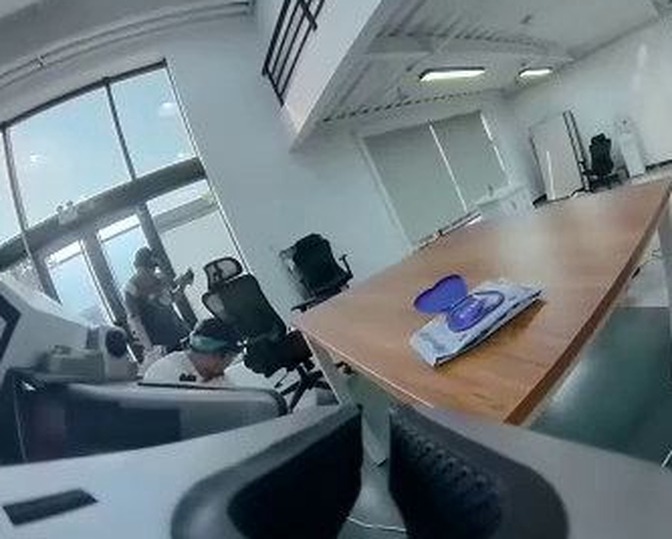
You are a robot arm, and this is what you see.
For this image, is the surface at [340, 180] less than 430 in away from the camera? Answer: Yes.
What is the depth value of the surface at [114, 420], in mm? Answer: 118 mm.
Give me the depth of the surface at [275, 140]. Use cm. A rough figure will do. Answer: 419 cm.
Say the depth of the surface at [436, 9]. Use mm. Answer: 2298 mm.
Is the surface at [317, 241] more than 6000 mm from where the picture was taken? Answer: No.
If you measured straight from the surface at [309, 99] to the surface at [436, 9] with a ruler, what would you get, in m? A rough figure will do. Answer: 1.70 m.
